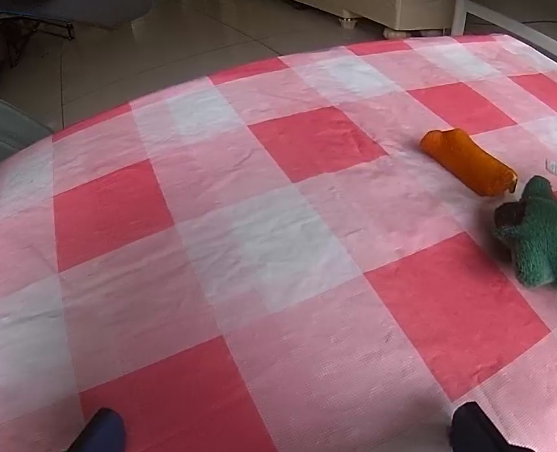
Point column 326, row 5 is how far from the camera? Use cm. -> 157.3 centimetres
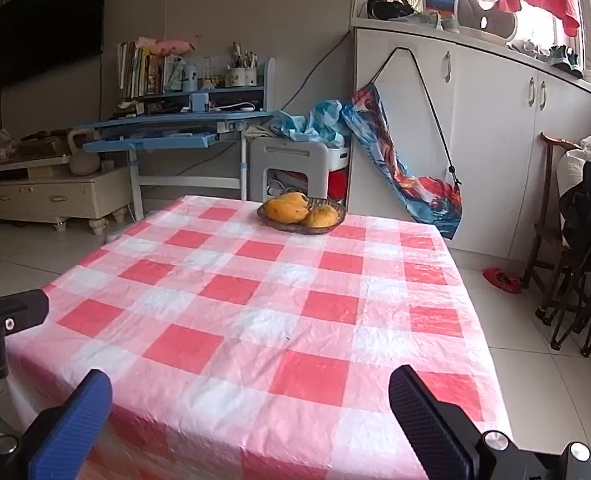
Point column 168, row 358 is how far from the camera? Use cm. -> 25.5 centimetres
